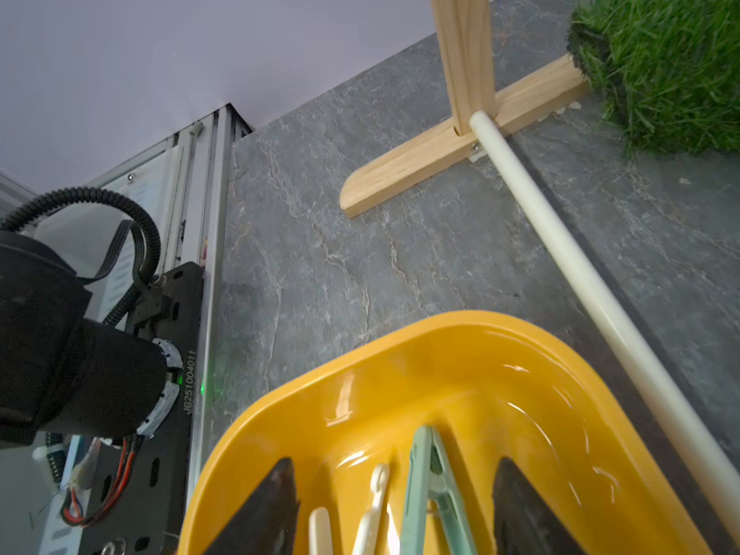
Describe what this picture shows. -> A robot gripper's open fingers are over a container with a few clip-like items in it, on a grey marbled surface with a wooden stand, a white rod, a patch of green grass-like material and black robot hardware nearby.
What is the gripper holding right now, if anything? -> The gripper doesn't appear to be holding anything; its dark fingers are open.
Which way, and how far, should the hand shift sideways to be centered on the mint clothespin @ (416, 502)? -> 0.9 cm right
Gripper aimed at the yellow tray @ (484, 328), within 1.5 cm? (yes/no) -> No
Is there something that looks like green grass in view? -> Yes, at the top right.
